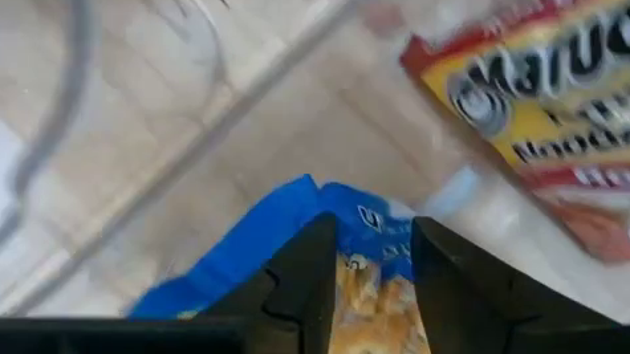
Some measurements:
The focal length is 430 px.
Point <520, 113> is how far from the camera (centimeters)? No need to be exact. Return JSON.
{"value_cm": 11}
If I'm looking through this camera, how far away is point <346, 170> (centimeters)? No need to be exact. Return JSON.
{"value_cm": 17}
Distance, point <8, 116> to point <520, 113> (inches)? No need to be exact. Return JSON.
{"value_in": 8}
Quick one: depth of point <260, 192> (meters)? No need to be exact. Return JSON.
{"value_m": 0.18}
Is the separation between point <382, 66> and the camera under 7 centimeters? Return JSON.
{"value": false}
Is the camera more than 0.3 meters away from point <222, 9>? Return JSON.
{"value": false}
